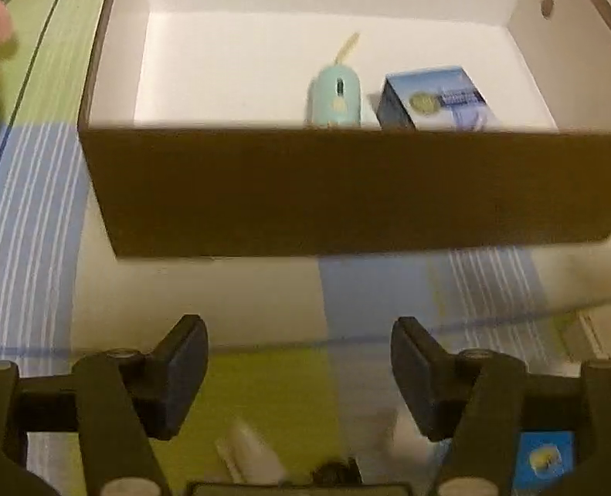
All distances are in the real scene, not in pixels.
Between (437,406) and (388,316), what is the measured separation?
0.24 metres

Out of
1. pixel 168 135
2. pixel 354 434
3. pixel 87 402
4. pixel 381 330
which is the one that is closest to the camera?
pixel 87 402

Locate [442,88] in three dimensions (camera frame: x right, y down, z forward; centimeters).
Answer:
(9.6, -11.1, 38.6)

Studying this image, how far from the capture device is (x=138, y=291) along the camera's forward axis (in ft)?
1.07

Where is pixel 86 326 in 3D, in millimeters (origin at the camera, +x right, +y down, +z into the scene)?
(-125, 47, 311)

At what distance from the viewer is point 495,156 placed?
27.6 centimetres

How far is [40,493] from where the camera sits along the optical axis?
5.9cm

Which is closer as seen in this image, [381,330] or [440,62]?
[381,330]

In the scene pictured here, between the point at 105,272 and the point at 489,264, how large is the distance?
24.2cm

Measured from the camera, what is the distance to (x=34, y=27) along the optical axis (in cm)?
43.1

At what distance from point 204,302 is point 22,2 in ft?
1.13

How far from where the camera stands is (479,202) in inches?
12.35

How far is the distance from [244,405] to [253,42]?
29.0 cm

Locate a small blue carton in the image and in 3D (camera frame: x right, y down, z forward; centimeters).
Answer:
[436, 105], at (8.9, -9.6, 37.7)

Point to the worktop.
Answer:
(239, 301)

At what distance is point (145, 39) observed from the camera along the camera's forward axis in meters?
0.43

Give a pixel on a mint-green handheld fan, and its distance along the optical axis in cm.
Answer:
[335,95], 38.3 cm

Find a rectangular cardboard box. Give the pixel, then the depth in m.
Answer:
[362, 194], 0.293 m

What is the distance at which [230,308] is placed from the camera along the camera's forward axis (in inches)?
13.02

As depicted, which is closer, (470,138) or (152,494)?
(152,494)

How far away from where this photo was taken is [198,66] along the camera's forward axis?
425 millimetres
